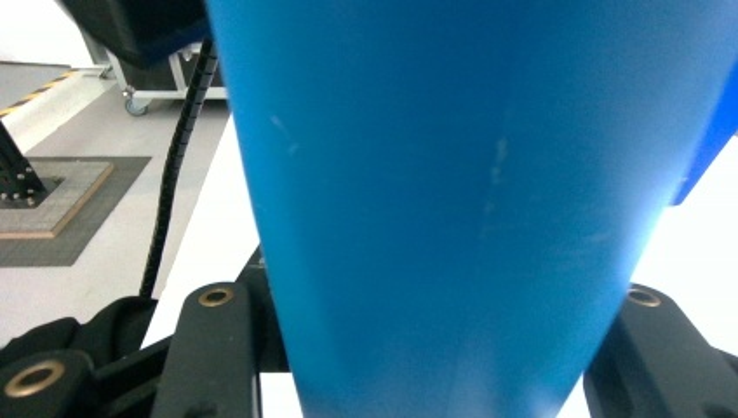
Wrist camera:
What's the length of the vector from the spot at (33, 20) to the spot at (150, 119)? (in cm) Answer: 88.0 centimetres
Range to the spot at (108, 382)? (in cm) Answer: 6.5 centimetres
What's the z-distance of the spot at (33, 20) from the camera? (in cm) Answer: 200.3 centimetres
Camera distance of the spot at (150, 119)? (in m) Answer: 1.897 metres
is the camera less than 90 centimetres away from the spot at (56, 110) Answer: no
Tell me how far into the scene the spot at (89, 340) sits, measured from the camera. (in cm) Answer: 30.3 centimetres
